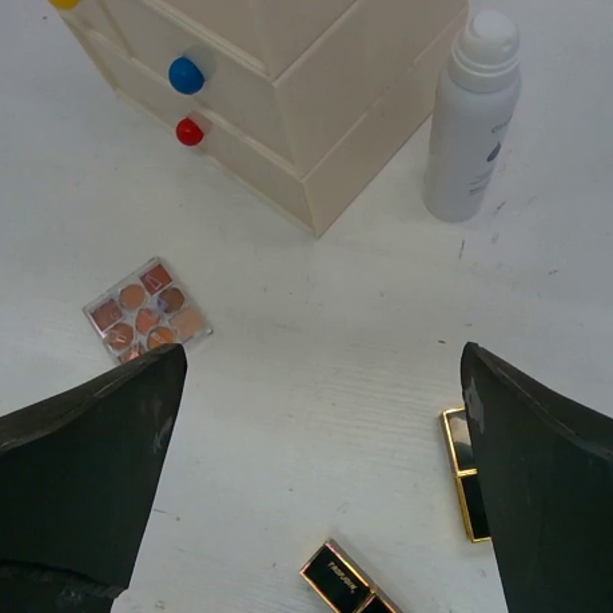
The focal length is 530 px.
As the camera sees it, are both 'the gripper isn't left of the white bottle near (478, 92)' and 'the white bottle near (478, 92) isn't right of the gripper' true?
no

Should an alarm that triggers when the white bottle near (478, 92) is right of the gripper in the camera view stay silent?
no

